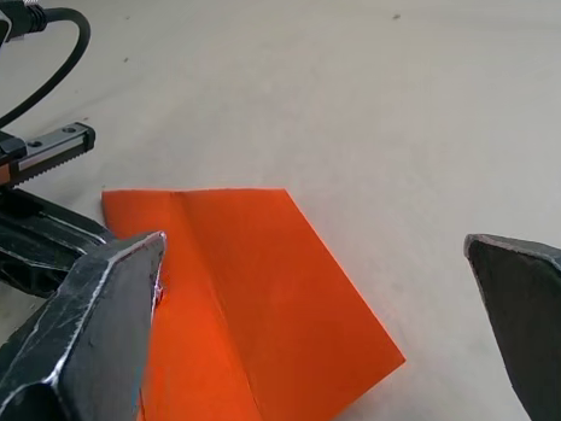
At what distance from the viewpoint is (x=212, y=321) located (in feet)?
0.499

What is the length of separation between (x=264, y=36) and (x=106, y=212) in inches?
4.74

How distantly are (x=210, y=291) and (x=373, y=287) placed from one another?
55 mm

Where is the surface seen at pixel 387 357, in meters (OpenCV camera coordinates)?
(0.028, 0.038, 0.124)

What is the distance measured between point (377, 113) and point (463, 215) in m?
0.059

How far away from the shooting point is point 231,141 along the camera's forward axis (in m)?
0.204

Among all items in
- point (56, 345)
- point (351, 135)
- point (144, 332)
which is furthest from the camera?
point (351, 135)

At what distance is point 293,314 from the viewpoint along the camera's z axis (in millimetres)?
143

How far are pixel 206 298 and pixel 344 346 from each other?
0.051 m

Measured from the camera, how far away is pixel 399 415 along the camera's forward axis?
0.114 metres

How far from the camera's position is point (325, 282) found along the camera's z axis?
14.6 centimetres

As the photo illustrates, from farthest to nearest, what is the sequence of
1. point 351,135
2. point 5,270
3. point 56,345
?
point 351,135, point 5,270, point 56,345

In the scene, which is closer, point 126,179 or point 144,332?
point 144,332

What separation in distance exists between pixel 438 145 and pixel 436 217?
31mm

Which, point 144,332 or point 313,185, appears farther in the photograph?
point 313,185

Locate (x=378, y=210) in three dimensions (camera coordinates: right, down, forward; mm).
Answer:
(33, 0, 157)

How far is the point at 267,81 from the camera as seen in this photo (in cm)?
22.1

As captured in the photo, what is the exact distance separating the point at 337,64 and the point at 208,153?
0.071 m

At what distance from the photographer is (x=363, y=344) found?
0.129 m

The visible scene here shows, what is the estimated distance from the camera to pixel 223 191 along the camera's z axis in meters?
0.186

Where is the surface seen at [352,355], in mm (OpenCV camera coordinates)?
(20, 39, 128)

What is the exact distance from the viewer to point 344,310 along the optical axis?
0.138m

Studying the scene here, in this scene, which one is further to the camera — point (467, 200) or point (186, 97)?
point (186, 97)
